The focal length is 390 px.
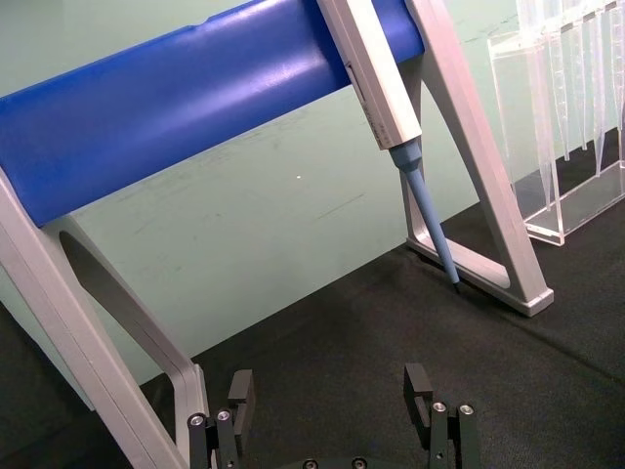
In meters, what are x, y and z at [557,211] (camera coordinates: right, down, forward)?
(0.221, -0.016, 0.347)

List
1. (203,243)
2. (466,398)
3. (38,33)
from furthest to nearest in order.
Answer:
(203,243), (38,33), (466,398)

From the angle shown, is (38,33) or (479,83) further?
(479,83)

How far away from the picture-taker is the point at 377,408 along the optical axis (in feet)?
0.897

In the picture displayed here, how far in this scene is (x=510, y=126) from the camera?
0.351 metres

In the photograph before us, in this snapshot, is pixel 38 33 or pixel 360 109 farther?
pixel 360 109

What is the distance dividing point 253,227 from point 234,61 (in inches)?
19.35

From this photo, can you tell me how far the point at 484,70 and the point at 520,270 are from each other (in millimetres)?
586

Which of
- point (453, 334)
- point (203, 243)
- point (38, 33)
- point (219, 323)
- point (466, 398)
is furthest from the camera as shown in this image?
point (219, 323)

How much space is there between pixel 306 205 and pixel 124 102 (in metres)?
0.521

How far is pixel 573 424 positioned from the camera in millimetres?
224

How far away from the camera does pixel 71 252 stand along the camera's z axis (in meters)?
0.266

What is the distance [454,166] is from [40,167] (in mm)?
736

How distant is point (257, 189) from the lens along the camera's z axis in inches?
27.37

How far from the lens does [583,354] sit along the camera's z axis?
0.259 metres

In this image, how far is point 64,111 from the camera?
21.8 centimetres

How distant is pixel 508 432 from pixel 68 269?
283 millimetres

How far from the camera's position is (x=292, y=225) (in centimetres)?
73.9

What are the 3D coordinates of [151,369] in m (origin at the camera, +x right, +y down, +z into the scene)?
(-0.313, 0.272, 0.738)

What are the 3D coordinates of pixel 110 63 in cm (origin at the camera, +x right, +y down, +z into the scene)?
(-12.0, -9.7, 22.5)

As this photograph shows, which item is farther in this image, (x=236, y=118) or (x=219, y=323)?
(x=219, y=323)

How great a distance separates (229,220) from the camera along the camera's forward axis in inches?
27.33

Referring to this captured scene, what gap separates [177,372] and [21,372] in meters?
0.412
